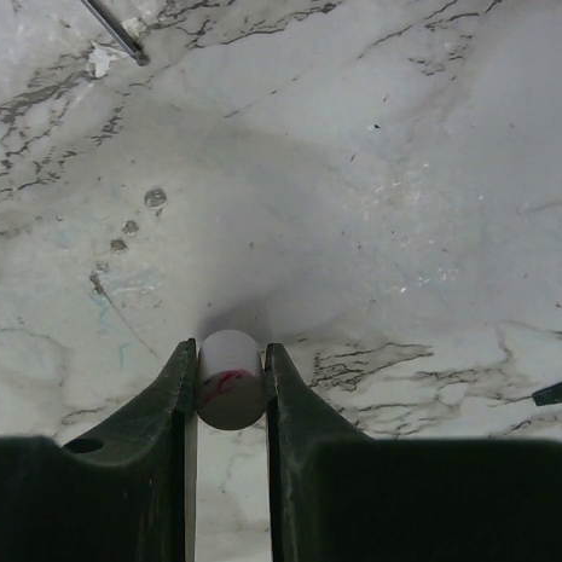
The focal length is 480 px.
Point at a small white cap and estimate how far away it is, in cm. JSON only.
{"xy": [230, 381], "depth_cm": 12.4}
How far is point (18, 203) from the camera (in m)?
0.138
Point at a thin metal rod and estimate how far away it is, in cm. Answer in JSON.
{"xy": [120, 33], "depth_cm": 11.6}
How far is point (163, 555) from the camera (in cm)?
7.0
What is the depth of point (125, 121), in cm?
12.6
